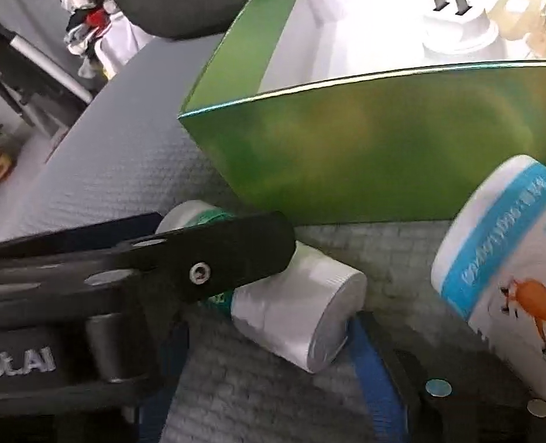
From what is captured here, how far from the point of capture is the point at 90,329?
0.171 ft

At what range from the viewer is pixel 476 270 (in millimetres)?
77

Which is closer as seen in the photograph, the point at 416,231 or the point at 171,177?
the point at 416,231

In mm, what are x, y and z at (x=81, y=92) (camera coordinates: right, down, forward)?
(-670, -457, 1083)

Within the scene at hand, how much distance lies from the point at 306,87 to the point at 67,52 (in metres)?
1.51

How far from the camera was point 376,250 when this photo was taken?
0.438 feet

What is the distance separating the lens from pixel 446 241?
85 mm

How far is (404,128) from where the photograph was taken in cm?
9.8

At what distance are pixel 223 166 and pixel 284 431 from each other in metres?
0.10

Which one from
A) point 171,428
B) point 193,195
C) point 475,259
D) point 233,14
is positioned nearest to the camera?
point 475,259

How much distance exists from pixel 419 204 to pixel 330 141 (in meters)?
0.04

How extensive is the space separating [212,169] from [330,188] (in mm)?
92

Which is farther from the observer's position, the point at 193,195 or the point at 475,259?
the point at 193,195

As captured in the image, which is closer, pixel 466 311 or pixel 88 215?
pixel 466 311

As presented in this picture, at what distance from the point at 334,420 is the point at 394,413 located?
0.126 feet

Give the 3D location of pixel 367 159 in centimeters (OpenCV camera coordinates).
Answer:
(3.0, -2.0, 11.2)

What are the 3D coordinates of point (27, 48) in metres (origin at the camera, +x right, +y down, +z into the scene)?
(-0.799, -0.570, 0.879)

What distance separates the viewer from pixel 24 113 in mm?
1768

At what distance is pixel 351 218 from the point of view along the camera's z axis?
0.464 ft

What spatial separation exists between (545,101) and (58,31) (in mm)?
1542

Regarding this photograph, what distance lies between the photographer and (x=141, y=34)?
0.47 m

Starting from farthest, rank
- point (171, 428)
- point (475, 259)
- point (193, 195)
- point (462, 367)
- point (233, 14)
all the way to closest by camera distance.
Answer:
point (233, 14) > point (193, 195) > point (171, 428) > point (462, 367) > point (475, 259)

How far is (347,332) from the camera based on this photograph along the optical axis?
0.362 feet
